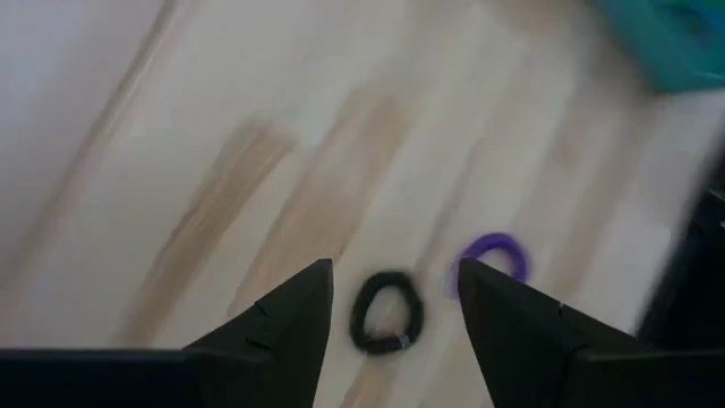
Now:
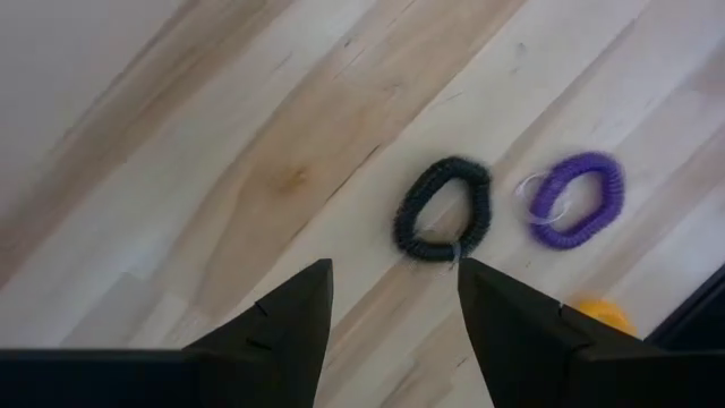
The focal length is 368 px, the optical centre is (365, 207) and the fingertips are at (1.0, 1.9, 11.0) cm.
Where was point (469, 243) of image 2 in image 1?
[414, 332]
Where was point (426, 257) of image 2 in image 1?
[382, 351]
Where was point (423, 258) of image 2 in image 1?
[380, 352]
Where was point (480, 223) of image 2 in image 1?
[417, 315]
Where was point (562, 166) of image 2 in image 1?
[470, 248]
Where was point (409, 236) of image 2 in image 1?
[364, 337]
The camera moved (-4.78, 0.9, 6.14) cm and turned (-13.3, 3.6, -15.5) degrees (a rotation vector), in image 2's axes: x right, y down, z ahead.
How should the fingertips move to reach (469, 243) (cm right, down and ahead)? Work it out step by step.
Same point in image 1: (414, 332)
Lens distortion: small
Corrected for the turn = (414, 332) rotated by (13.3, -3.6, 15.5) degrees = (367, 248)
Shift in x = 367 - 469 = -102 px
Pixels from centre = 367 - 365 = 2 px
Depth = (focal length * move right - pixels from centre * move ahead) / shift = (368 * (-4.78) - 2 * 6.14) / (-102) = (-1759.04 - 12.28) / (-102) = -1771.32 / (-102) = 17.4 cm
Right of the camera = (x - centre x) * depth / focal length = (469 - 365) * 17.4 / 368 = 4.9 cm
Down from the camera = (y - centre y) * depth / focal length = (243 - 207) * 17.4 / 368 = 1.7 cm
From the fingertips = (right, down, depth) - fingertips = (4.9, 1.7, 17.4) - (1.0, 1.9, 11.0) = (3.9, -0.2, 6.4) cm
Between the fingers? no
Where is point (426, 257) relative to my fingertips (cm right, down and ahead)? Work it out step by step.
Same point in image 1: (382, 351)
Lens distortion: small
Corrected for the turn = (382, 351) rotated by (13.3, -3.6, 15.5) degrees = (333, 257)
Shift in x = 333 - 426 = -93 px
Pixels from centre = 333 - 365 = -32 px
Depth = (focal length * move right - pixels from centre * move ahead) / shift = (368 * (-4.78) - (-32) * 6.14) / (-93) = (-1759.04 - (-196.48)) / (-93) = -1562.56 / (-93) = 16.8 cm
Right of the camera = (x - centre x) * depth / focal length = (426 - 365) * 16.8 / 368 = 2.8 cm
Down from the camera = (y - centre y) * depth / focal length = (257 - 207) * 16.8 / 368 = 2.3 cm
From the fingertips = (right, down, depth) - fingertips = (2.8, 2.3, 16.8) - (1.0, 1.9, 11.0) = (1.8, 0.4, 5.8) cm
Between the fingers? no
